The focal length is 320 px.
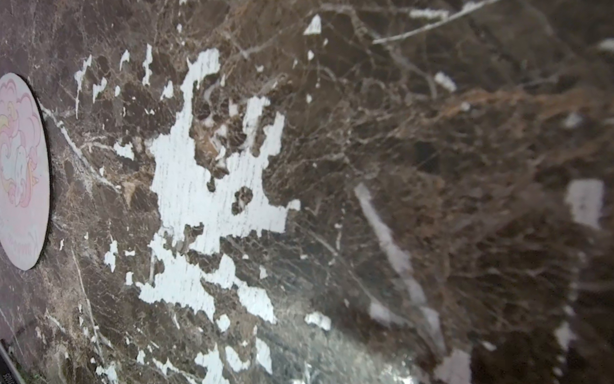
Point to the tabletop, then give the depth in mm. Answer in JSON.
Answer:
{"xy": [405, 128], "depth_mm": 111}

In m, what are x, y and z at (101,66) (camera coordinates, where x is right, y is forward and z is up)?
(-0.135, 0.200, 0.076)

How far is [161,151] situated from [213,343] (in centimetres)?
10.1

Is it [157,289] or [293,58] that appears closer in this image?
[293,58]

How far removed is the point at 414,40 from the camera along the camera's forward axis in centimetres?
10.9

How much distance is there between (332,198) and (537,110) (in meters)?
0.06

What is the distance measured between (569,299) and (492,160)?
3.8 cm

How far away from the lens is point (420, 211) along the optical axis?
0.11 m

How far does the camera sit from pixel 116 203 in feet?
0.65

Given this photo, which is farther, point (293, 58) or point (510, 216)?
point (293, 58)

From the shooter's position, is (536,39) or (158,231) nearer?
(536,39)

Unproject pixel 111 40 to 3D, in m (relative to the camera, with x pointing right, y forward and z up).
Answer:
(-0.123, 0.193, 0.088)

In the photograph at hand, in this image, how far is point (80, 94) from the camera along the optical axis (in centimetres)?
21.6

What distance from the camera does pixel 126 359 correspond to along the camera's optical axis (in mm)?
197

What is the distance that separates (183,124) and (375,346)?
0.13 metres

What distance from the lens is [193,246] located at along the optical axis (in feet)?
0.53

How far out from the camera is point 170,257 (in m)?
0.17

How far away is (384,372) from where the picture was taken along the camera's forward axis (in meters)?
0.11
